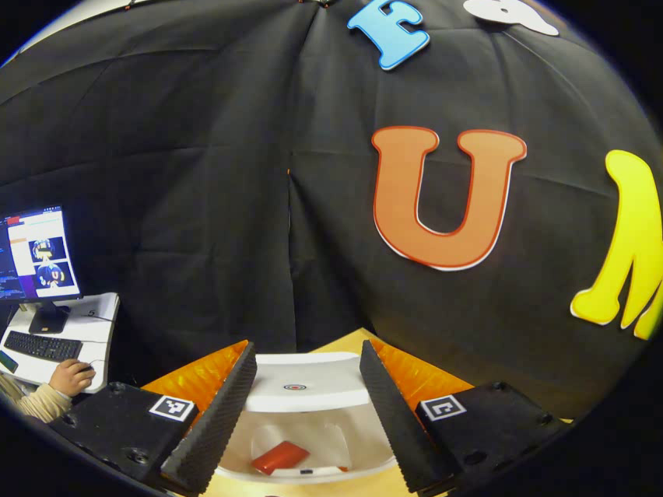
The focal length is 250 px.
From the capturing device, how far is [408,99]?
1.365 ft

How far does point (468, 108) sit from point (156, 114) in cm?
75.3

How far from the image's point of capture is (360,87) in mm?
485

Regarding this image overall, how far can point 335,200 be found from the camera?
61.9 cm

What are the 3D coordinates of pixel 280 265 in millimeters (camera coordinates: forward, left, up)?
(767, 160, -62)

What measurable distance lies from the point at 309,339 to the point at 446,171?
74.2cm

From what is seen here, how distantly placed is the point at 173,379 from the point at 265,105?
727 millimetres

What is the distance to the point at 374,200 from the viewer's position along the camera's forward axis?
541 millimetres

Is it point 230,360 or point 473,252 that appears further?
point 473,252

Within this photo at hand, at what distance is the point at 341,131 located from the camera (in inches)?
21.85

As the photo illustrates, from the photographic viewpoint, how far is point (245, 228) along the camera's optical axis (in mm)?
691

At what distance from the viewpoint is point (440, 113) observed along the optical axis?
37.6 centimetres

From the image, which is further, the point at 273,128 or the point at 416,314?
the point at 273,128

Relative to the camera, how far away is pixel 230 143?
0.586 meters

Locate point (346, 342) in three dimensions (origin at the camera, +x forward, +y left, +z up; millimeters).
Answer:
(732, -51, -337)

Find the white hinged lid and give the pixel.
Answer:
[303, 384]

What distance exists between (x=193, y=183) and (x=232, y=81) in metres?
0.360

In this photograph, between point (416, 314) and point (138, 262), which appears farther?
point (138, 262)
